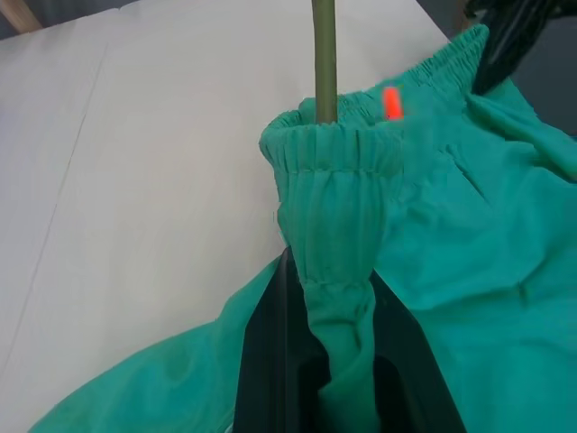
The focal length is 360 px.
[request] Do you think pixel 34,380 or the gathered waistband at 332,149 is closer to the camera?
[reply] gathered waistband at 332,149
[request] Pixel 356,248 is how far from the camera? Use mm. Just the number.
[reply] 61
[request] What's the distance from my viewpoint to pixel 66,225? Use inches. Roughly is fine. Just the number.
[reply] 11
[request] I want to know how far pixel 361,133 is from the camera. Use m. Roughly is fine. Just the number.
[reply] 0.06
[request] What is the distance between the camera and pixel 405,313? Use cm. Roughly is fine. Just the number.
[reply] 6
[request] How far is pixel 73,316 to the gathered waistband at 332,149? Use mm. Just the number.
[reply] 239
